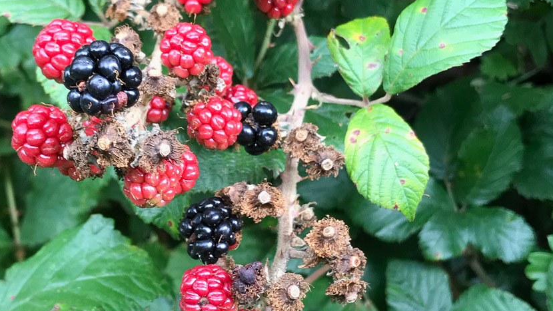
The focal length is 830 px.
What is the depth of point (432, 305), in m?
0.32
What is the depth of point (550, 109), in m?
0.36
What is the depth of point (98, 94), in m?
0.20
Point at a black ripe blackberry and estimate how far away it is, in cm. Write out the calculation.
Position in the image: (102, 79)
Endpoints: (67, 101), (133, 59)
Size in the image = sqrt((133 - 67)^2 + (101 - 59)^2) = 78 px
Actual size ≈ 1.9 cm
Distance from the camera = focal length * actual size / size in the image = 830 * 1.9 / 78 = 20.2 cm
